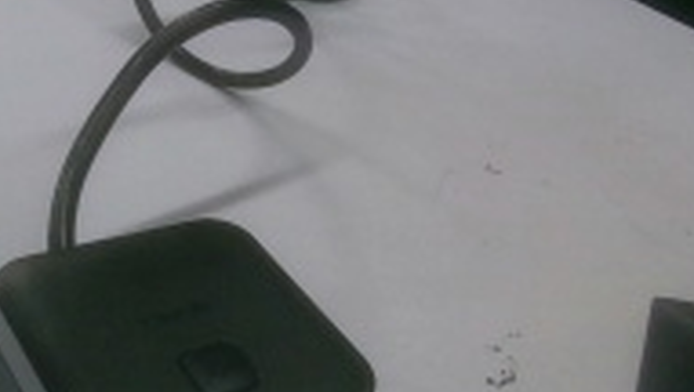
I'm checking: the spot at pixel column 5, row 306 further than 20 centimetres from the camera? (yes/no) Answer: No
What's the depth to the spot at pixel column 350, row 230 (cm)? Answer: 29.1 centimetres
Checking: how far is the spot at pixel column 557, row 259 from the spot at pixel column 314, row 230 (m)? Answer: 0.098 metres
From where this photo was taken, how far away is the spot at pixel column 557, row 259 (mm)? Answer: 316 millimetres
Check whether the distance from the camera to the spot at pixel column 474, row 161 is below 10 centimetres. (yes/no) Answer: No
